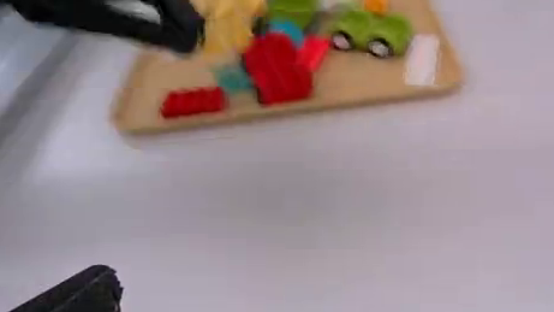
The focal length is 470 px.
fingertips to the tan tray at <351, 80> under 260 mm?
A: Yes
B: No
-> B
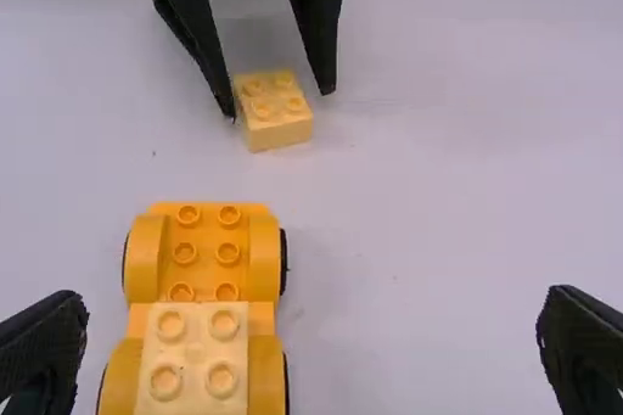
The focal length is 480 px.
fingertips to the yellow block at <278, 113> under 200 mm?
A: No
B: Yes
-> B
